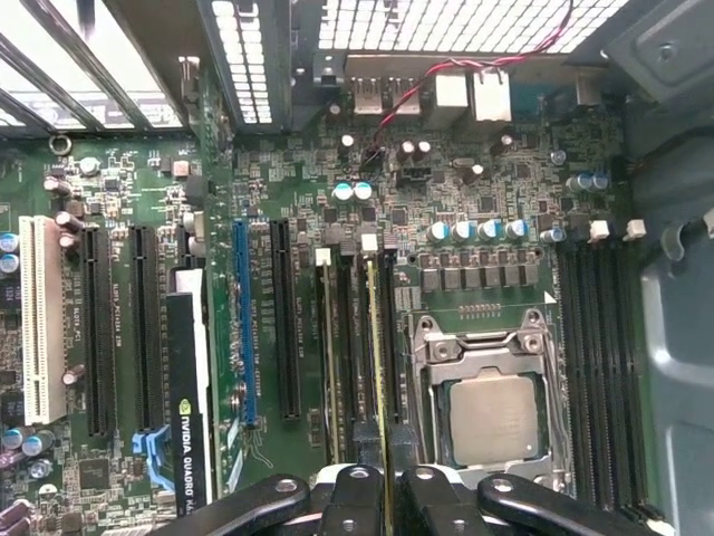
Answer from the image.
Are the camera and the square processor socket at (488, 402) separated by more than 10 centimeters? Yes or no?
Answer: yes
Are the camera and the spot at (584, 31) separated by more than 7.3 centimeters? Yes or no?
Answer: yes
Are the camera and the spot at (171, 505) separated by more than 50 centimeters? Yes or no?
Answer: no
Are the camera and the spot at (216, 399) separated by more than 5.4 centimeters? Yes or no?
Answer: yes
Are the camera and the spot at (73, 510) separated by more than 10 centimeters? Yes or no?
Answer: yes
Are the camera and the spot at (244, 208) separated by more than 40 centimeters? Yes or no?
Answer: no
